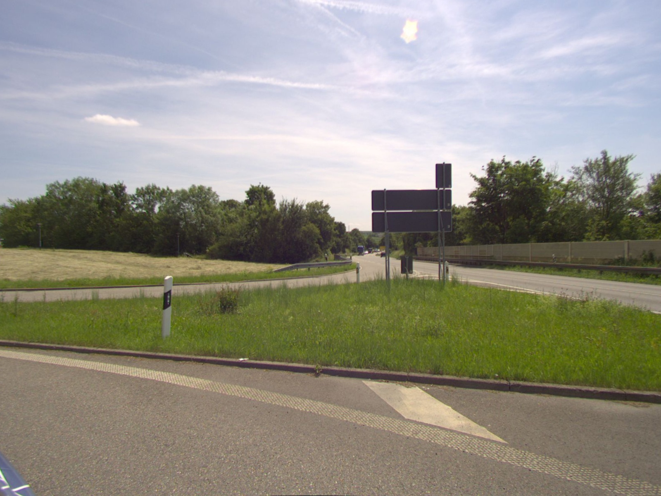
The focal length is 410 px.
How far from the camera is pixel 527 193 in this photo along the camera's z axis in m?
39.6

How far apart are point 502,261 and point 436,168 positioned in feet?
87.2

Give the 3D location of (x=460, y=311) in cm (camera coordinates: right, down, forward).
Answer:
(280, 133, 904)

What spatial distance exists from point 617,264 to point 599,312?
20.6 m

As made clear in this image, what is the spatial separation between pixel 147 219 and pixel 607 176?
57.5m

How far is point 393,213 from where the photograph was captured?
50.5 ft

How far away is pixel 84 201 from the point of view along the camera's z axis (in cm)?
6402

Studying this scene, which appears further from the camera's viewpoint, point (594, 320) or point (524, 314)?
point (524, 314)

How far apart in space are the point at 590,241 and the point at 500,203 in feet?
39.3

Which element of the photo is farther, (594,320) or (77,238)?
(77,238)

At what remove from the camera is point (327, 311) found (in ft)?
30.7

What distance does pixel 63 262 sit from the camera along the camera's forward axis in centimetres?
3512

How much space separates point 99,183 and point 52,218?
9169 millimetres

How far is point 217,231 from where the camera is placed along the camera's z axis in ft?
182

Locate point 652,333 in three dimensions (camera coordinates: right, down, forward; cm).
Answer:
(489, 127, 648)

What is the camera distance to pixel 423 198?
15.5 metres

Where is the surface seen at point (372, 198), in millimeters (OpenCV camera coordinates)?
(1559, -1784, 15398)

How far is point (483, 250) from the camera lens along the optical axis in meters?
43.6

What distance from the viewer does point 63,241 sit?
66.1m

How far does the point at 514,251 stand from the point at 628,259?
42.2ft

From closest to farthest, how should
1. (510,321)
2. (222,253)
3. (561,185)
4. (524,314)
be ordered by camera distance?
(510,321), (524,314), (561,185), (222,253)

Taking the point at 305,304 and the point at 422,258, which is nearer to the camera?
the point at 305,304

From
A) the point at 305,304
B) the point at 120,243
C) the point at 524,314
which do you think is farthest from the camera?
the point at 120,243
